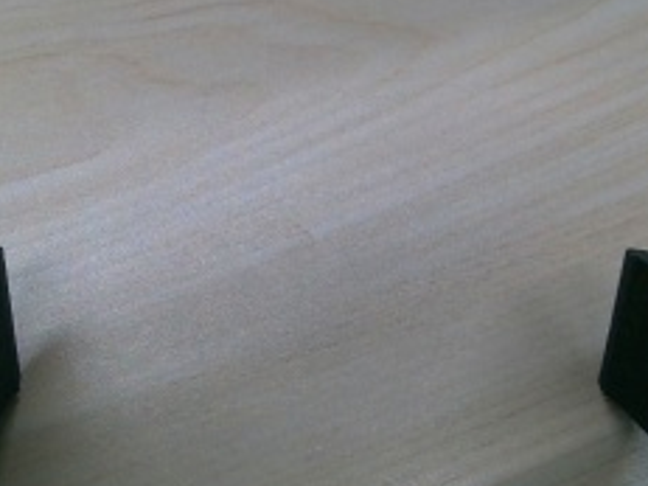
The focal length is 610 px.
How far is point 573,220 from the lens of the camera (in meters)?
0.146

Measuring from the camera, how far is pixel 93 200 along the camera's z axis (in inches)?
5.27

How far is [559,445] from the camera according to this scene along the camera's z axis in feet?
0.401

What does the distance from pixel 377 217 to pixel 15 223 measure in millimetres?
82

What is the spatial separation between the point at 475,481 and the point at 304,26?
11.9 cm

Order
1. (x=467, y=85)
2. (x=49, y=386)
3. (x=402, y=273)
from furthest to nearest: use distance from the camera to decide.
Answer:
1. (x=467, y=85)
2. (x=402, y=273)
3. (x=49, y=386)

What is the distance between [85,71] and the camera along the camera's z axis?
150 mm

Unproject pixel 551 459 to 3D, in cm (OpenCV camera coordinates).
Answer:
(4.2, 4.0, 12.1)

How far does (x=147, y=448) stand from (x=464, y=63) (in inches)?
4.84

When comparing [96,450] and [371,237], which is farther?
[371,237]

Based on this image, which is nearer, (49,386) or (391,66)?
(49,386)

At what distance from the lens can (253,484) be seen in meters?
0.111

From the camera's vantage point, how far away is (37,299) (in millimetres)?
122

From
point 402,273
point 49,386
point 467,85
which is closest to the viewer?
point 49,386

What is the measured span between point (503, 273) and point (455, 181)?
25mm

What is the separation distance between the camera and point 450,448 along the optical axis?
11.9 cm

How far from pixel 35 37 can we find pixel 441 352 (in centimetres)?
13.0

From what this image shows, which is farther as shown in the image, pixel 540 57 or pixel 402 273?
pixel 540 57

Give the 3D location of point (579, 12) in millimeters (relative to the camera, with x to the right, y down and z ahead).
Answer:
(71, -65, 178)

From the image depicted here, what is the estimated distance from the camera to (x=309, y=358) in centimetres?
12.4

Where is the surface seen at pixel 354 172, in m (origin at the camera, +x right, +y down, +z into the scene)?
(0.007, -0.017, 0.145)

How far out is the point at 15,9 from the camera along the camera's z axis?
0.158m

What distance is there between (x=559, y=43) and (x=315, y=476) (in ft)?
0.429
